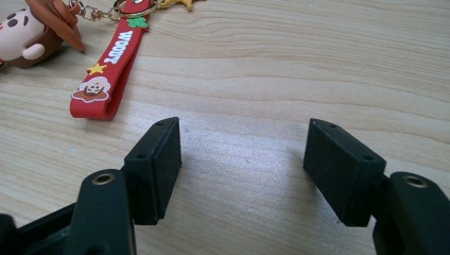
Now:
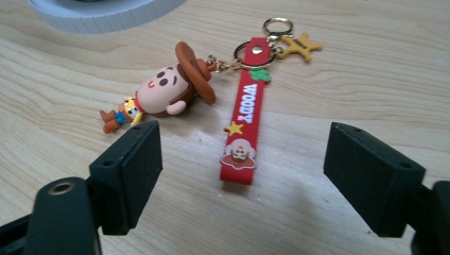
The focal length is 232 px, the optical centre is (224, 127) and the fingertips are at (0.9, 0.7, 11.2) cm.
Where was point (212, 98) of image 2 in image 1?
[76, 41]
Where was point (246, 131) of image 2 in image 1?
[108, 70]
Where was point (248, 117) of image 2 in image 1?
[115, 59]
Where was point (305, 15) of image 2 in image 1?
out of view
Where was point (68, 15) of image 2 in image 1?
out of view
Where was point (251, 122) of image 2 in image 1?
[115, 63]
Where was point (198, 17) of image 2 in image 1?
out of view
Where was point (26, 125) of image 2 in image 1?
out of view
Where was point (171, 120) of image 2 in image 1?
[39, 71]
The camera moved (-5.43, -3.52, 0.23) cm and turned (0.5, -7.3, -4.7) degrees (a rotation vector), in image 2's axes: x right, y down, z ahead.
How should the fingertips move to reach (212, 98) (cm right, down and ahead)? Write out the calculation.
In image 1: (76, 41)
Lens distortion: small
Corrected for the turn = (76, 41) rotated by (-0.5, 7.3, 4.7) degrees = (122, 39)
Disparity in x = 122 - 212 = -90 px
Pixels from centre = 122 - 224 = -102 px
Depth = (focal length * move right - pixels from centre * move ahead) / disparity = (232 * (-5.43) - (-102) * 0.23) / (-90) = (-1259.76 - (-23.46)) / (-90) = -1236.3 / (-90) = 13.7 cm
Right of the camera = (x - centre x) * depth / focal length = (212 - 224) * 13.7 / 232 = -0.7 cm
Down from the camera = (y - centre y) * depth / focal length = (98 - 127) * 13.7 / 232 = -1.7 cm
From the fingertips = (right, down, depth) - fingertips = (-0.7, -1.7, 13.7) - (0.9, 0.7, 11.2) = (-1.6, -2.4, 2.5) cm
Would the fingertips close on that exact spot? no
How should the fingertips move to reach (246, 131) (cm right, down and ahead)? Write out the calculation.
In image 1: (108, 70)
Lens distortion: small
Corrected for the turn = (108, 70) rotated by (-0.5, 7.3, 4.7) degrees = (148, 67)
Disparity in x = 148 - 246 = -98 px
Pixels from centre = 148 - 224 = -76 px
Depth = (focal length * move right - pixels from centre * move ahead) / disparity = (232 * (-5.43) - (-76) * 0.23) / (-98) = (-1259.76 - (-17.48)) / (-98) = -1242.28 / (-98) = 12.7 cm
Right of the camera = (x - centre x) * depth / focal length = (246 - 224) * 12.7 / 232 = 1.2 cm
Down from the camera = (y - centre y) * depth / focal length = (131 - 127) * 12.7 / 232 = 0.2 cm
From the fingertips = (right, down, depth) - fingertips = (1.2, 0.2, 12.7) - (0.9, 0.7, 11.2) = (0.3, -0.5, 1.5) cm
Would the fingertips close on that exact spot? no
